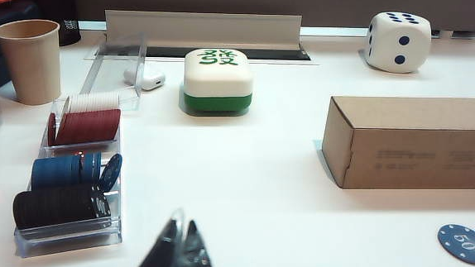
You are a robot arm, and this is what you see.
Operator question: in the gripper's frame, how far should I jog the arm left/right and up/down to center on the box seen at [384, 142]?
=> 0.157 m to the right, then 0.130 m down
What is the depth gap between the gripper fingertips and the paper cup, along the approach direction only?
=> 0.338 m
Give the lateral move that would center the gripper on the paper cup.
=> 0.211 m to the left
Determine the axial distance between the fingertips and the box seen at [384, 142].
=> 0.208 m
